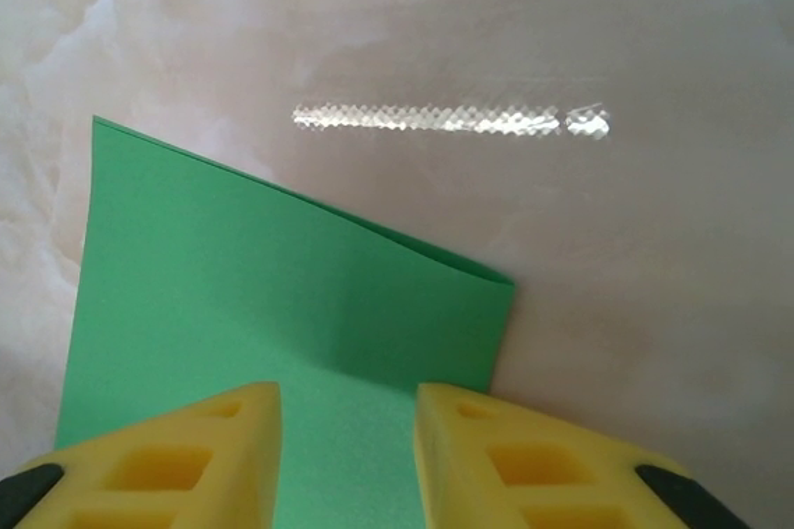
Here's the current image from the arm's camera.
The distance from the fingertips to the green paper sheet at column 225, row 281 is 3.5 centimeters.
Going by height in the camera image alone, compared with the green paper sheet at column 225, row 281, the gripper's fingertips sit lower.
